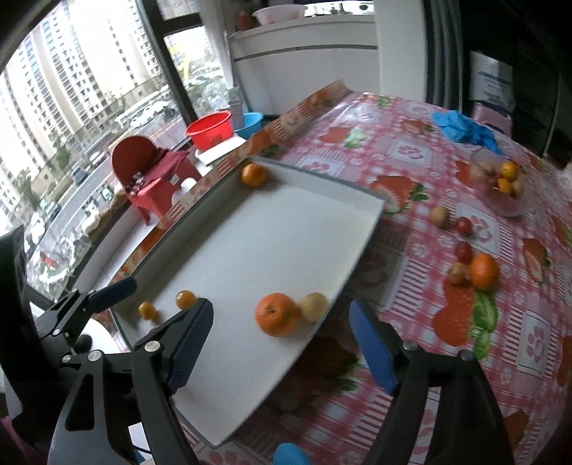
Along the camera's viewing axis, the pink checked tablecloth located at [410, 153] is 30 cm out.
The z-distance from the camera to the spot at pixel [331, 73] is 109 cm.
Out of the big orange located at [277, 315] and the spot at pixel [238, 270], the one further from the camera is the spot at pixel [238, 270].
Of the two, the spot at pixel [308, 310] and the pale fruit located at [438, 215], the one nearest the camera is the spot at pixel [308, 310].
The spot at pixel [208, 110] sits 160 cm from the camera.
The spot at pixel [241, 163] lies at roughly 31 cm from the camera.
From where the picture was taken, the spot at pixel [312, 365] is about 17 cm away.
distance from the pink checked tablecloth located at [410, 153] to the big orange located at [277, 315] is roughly 34 cm
